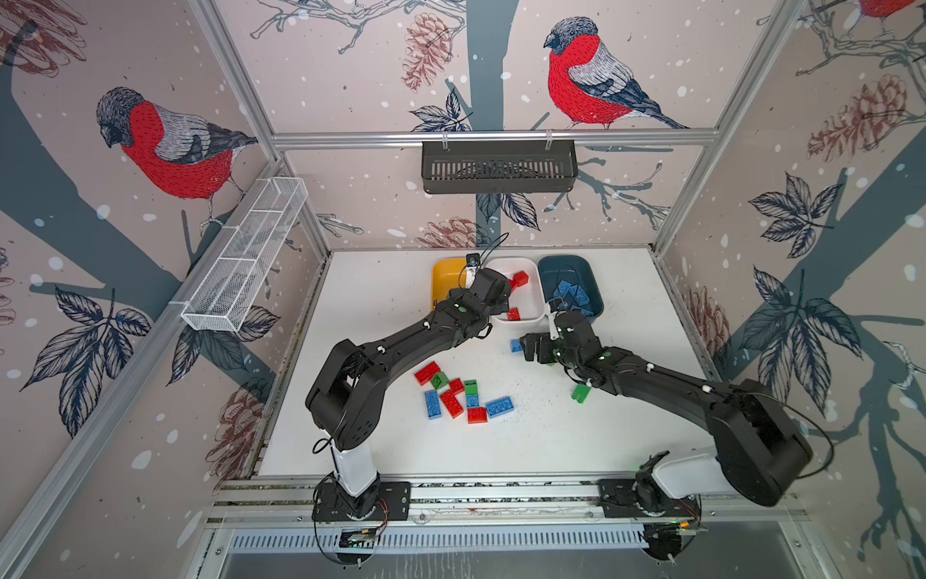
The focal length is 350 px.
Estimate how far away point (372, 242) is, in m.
1.262
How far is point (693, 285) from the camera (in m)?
1.072
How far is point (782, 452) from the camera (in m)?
0.442
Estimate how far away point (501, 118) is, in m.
0.946
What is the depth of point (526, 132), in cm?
94.6
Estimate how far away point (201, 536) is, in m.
0.716
